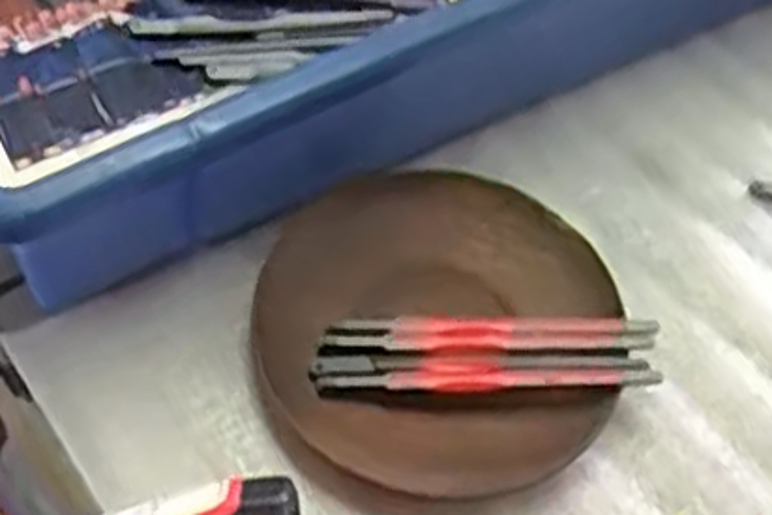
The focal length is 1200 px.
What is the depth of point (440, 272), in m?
0.373
